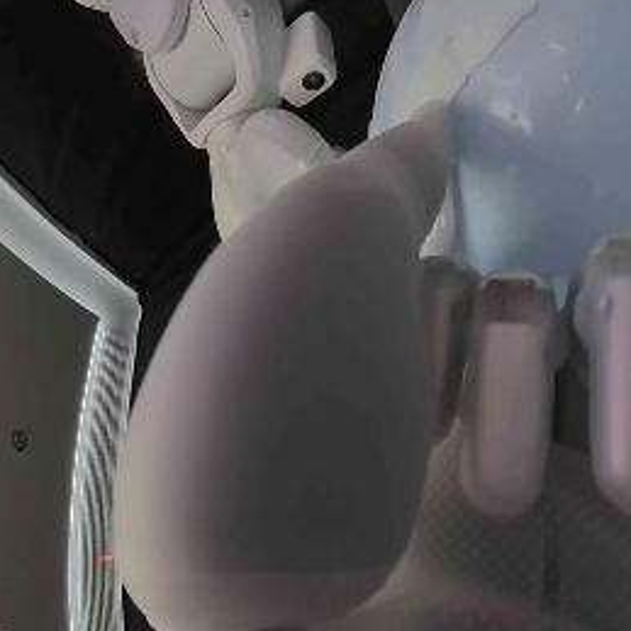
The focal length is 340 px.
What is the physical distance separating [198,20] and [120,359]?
65.02 inches

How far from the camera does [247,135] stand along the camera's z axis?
8.43 inches

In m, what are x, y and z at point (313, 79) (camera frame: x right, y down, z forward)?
(-0.005, -0.134, 0.213)

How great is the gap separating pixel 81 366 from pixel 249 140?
155.5cm

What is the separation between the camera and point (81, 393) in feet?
4.313

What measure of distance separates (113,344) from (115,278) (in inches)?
11.13

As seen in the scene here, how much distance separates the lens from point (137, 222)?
4.604ft

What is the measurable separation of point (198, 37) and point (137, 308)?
5.717 feet

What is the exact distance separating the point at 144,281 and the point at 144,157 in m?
0.689

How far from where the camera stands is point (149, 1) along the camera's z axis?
0.618ft

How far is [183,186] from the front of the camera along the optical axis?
1.284 m

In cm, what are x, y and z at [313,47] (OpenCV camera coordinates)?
(-0.6, -14.7, 20.0)

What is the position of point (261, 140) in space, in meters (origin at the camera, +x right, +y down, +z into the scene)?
(-0.038, -0.093, 0.211)

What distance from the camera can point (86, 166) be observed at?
116.5 cm

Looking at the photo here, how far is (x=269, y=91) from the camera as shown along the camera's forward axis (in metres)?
0.209

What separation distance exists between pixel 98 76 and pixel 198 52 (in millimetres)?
1099

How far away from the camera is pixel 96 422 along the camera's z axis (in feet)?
4.417

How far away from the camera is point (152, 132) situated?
1088 millimetres
